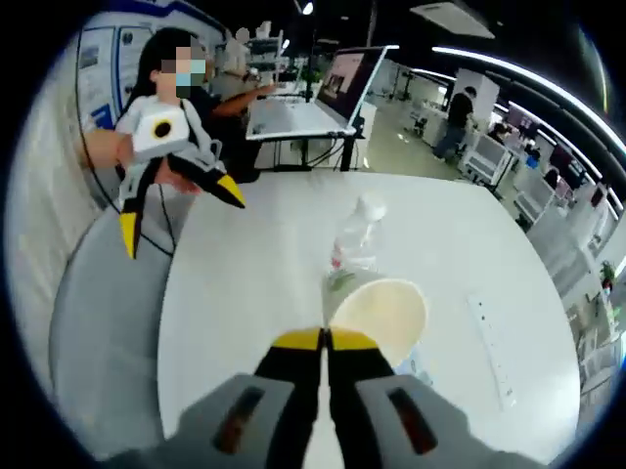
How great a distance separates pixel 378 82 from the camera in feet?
13.544

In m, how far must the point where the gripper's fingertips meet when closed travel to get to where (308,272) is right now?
0.224

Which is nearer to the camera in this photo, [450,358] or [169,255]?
[450,358]

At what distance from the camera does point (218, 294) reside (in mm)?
295

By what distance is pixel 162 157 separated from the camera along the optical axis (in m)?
0.196

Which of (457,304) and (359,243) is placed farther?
(457,304)

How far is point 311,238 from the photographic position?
401 mm

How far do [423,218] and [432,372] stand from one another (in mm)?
381

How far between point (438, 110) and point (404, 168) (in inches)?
78.22

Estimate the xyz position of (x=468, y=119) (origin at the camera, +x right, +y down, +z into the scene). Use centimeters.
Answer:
(226.6, -183.7, 218.3)

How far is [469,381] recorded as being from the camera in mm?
220

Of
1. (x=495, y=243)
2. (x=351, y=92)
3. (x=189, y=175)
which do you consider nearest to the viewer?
(x=189, y=175)

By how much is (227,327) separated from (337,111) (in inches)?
21.91

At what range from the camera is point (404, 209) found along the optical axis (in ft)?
1.671

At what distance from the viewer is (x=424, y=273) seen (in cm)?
37.5

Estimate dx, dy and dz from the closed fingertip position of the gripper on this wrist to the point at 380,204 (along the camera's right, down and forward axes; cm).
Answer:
(5.1, -9.1, 8.3)

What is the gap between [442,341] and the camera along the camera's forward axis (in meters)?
0.277

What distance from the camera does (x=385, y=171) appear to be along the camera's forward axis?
224.4 cm

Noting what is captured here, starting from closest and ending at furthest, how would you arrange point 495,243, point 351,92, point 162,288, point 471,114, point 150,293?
1. point 150,293
2. point 162,288
3. point 351,92
4. point 495,243
5. point 471,114

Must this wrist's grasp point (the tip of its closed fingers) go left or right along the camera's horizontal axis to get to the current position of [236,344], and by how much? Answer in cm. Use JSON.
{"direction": "left", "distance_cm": 13.4}

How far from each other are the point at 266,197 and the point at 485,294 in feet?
1.873

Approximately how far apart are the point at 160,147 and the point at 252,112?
48.6cm

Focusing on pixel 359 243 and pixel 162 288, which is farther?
pixel 162 288

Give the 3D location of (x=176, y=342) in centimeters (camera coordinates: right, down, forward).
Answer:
(-22.2, 16.0, 22.4)

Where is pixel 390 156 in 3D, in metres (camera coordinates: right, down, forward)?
(0.951, -1.123, 2.579)

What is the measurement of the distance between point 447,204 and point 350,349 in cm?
64.2

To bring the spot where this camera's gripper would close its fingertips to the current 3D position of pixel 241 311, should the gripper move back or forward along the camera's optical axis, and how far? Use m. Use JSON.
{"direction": "forward", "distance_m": 0.155}
